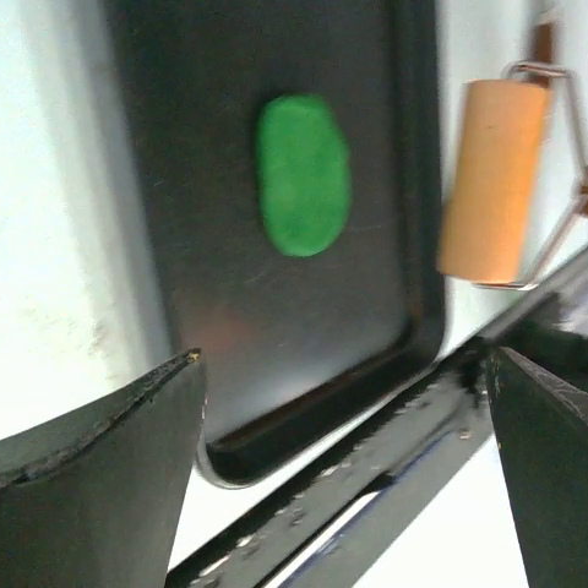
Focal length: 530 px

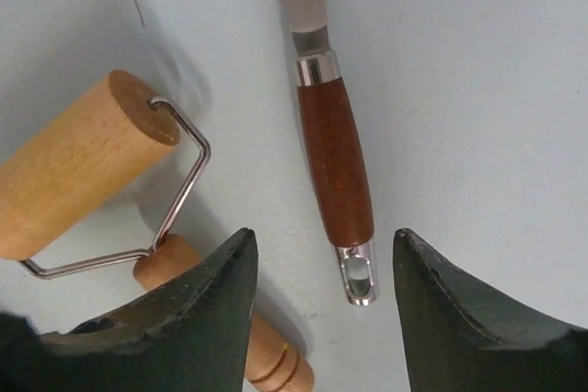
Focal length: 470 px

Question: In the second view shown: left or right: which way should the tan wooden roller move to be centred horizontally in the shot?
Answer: Right.

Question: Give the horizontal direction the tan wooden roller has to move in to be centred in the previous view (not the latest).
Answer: Left.

